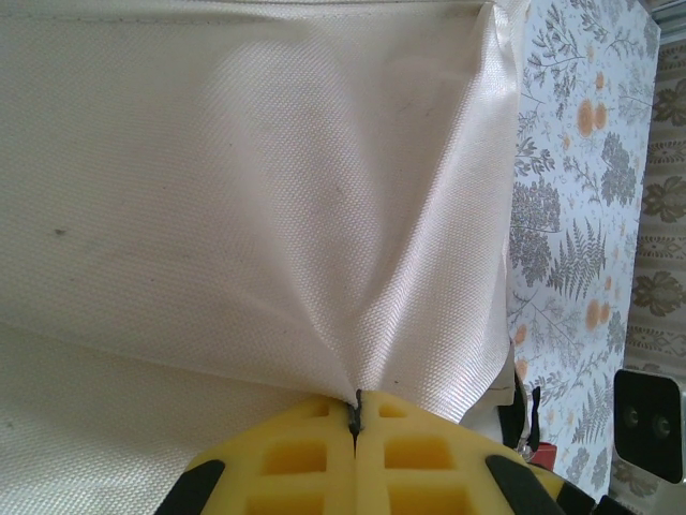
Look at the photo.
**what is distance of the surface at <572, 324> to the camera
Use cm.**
The camera is 48.7 cm from the surface at <572, 324>.

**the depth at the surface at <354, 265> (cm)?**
Roughly 12.5 cm.

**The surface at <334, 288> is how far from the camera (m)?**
I'd say 0.119 m.

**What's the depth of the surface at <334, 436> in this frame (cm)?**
It's roughly 7.0 cm from the lens.

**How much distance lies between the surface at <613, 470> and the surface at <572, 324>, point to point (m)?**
About 0.315 m.

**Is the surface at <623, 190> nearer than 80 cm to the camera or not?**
yes

